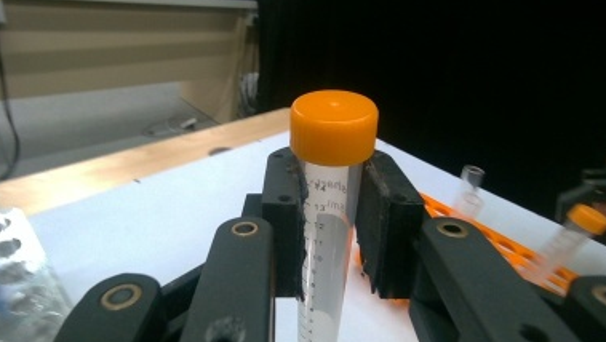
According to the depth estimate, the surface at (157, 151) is 50.3 cm from the camera.
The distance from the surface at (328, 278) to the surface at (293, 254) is 3.2 cm.
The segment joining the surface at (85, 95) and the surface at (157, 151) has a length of 203.4 cm.
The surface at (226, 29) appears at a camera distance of 174.5 cm.
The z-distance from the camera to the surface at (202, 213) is 37.7 cm.
